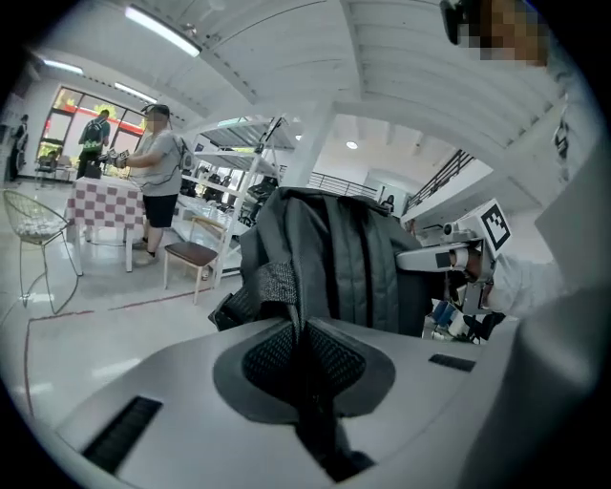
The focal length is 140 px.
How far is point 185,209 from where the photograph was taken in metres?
2.482

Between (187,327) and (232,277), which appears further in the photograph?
(232,277)

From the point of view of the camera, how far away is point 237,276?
70.94 inches

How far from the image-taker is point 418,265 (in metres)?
0.154

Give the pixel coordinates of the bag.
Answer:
(335, 263)

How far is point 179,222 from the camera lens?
2.288m

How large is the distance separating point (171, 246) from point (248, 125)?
5.147ft

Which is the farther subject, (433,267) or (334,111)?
(334,111)

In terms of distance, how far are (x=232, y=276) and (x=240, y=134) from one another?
1.980 m

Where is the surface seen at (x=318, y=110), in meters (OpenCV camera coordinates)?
(0.193, -1.701, 1.437)

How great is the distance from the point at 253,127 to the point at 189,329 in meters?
2.137

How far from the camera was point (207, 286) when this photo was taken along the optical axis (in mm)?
1337

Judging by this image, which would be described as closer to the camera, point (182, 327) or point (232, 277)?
point (182, 327)

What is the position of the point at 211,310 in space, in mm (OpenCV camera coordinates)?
(-824, 604, 1100)

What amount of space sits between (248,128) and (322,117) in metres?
0.917

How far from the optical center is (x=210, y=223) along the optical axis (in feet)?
4.108

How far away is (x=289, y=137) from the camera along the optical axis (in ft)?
4.889

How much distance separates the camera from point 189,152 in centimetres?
110.9
